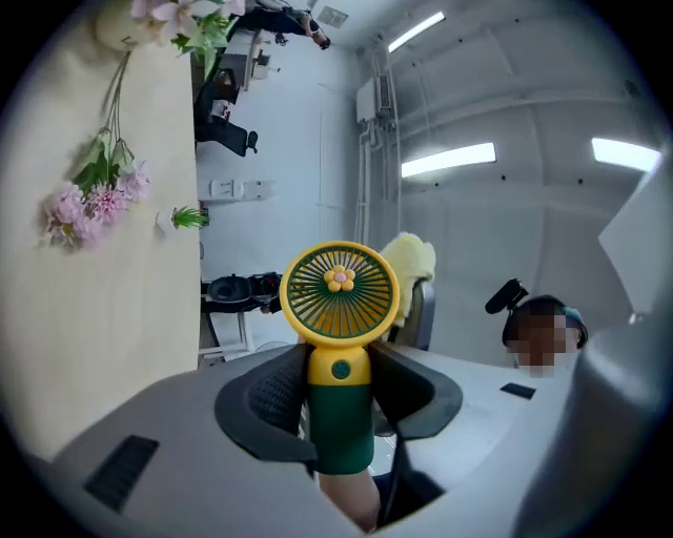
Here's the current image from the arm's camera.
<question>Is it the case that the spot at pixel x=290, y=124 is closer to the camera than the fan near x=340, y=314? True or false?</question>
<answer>false</answer>
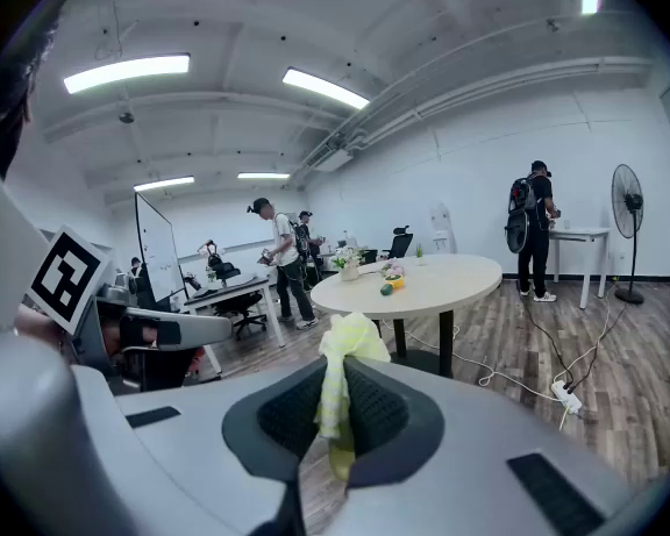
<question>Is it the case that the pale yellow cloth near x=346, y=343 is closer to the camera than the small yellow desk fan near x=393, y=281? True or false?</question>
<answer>true</answer>
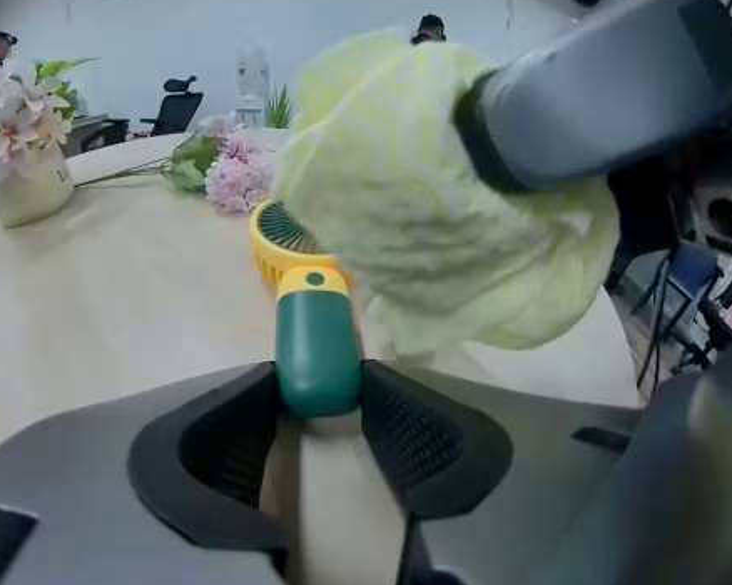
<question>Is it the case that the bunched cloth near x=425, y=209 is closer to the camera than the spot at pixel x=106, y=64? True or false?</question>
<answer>true</answer>
